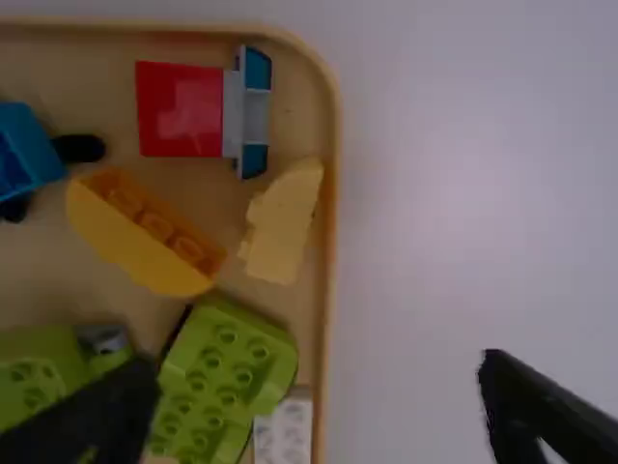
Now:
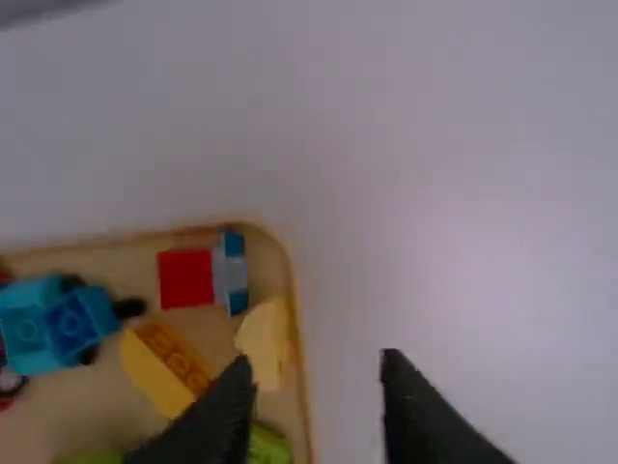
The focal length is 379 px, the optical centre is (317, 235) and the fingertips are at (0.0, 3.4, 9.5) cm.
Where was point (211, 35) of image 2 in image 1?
out of view
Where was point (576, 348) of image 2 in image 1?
out of view
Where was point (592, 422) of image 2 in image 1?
out of view
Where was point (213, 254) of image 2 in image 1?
[226, 80]
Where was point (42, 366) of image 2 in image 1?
out of view
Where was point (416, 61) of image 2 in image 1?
out of view
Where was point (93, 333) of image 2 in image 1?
[24, 177]
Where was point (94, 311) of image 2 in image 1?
[20, 143]
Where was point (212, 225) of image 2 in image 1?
[218, 34]
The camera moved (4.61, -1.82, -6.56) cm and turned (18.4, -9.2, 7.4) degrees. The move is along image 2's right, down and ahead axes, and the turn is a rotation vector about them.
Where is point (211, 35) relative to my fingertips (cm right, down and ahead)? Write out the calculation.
Same point in image 1: out of view, so can't triangulate
Estimated depth ≈ 23.5 cm
Right of the camera ≈ -6.6 cm
Down from the camera ≈ -12.6 cm
Offset = (right, down, depth) - fingertips = (-6.6, -12.6, 23.5) - (0.0, 3.4, 9.5) = (-6.6, -16.0, 14.0) cm
Between the fingers? no
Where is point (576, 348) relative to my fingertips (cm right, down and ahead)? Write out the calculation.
Same point in image 1: out of view, so can't triangulate
Estimated depth ≈ 21.0 cm
Right of the camera ≈ 14.6 cm
Down from the camera ≈ 6.3 cm
Offset = (right, down, depth) - fingertips = (14.6, 6.3, 21.0) - (0.0, 3.4, 9.5) = (14.6, 2.9, 11.5) cm
Between the fingers? no
